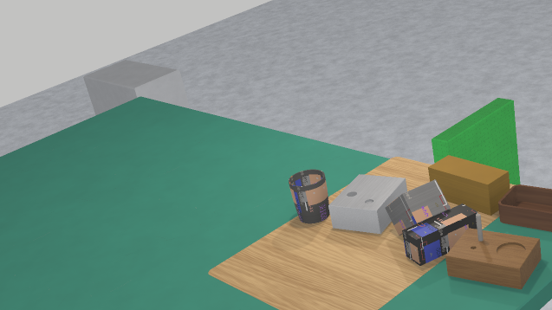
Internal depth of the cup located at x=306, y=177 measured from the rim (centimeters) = 6.5 cm
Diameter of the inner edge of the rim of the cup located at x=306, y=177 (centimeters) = 5.3 cm
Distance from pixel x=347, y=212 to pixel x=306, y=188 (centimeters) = 7.4 cm
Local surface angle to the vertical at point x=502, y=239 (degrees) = 88 degrees
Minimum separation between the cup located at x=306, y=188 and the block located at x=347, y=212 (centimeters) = 2.0 cm
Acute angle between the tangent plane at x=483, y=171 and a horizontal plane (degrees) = 0 degrees
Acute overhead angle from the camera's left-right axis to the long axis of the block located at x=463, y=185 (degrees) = 52 degrees
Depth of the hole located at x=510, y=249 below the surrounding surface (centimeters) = 0.3 cm
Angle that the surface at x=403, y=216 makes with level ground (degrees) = 90 degrees
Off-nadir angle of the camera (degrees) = 67 degrees
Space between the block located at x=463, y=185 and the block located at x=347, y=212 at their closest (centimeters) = 3.6 cm
